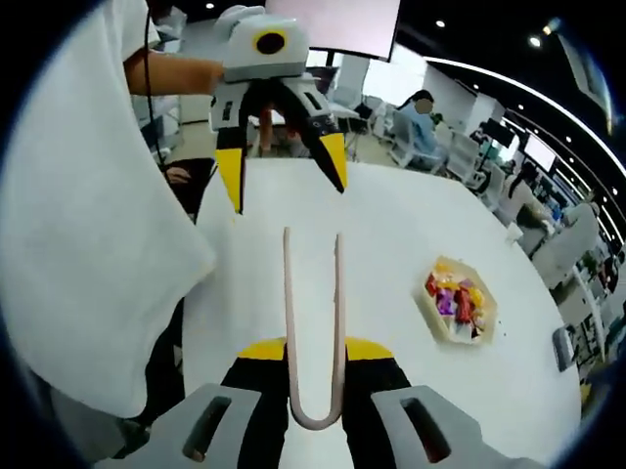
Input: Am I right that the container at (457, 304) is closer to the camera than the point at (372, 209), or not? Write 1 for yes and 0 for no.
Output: 1
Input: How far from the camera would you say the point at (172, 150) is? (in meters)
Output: 2.508 meters.
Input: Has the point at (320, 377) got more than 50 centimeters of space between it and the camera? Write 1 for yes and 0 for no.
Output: 0
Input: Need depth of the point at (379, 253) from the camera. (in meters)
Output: 0.402 meters.
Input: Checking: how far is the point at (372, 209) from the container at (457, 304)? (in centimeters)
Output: 30.9 centimeters.
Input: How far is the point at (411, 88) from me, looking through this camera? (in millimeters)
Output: 3818 millimeters.
